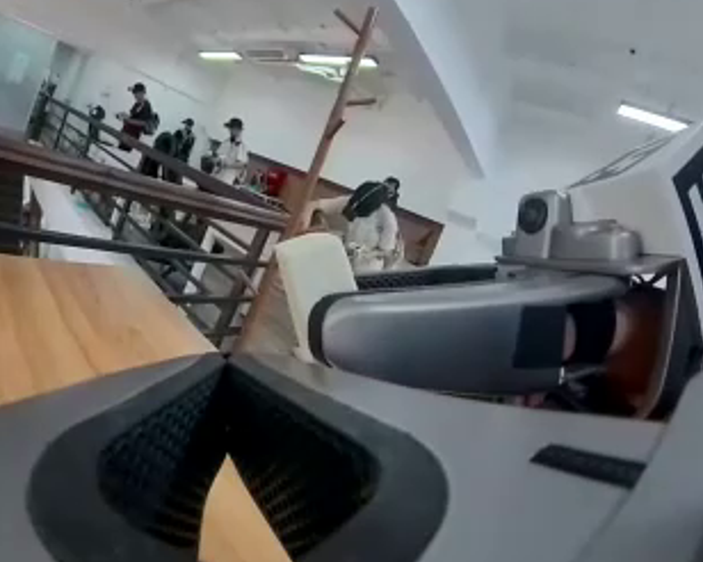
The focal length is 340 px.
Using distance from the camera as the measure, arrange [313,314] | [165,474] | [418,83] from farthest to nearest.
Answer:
[418,83] > [313,314] > [165,474]

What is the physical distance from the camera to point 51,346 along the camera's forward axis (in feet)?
1.366

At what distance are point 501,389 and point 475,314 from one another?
0.94 inches

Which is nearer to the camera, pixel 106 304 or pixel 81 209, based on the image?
pixel 106 304

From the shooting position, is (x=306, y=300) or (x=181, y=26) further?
(x=181, y=26)

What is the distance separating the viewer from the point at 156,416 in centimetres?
7.4

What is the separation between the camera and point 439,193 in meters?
4.289

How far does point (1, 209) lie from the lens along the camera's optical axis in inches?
100.84

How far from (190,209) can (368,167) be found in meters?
3.936

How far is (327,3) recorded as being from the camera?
3.085m

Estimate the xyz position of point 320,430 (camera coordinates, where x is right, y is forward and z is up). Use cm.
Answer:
(-0.6, 8.0, -3.4)

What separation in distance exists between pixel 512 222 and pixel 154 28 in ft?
19.362

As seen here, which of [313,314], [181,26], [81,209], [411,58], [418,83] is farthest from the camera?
[181,26]

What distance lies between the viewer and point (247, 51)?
4202mm

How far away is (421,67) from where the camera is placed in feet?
6.034

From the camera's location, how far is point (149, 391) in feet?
0.256

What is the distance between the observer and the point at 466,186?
13.662ft

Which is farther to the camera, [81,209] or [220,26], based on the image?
[220,26]

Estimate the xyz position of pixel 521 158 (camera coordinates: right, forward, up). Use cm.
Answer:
(202.2, 390.7, 127.8)

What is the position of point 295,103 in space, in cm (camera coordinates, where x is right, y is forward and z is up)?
(-74.4, 485.9, 271.8)

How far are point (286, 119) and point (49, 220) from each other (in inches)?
148.98

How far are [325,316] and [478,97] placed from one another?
3.260 meters

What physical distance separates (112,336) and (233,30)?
532.3 centimetres
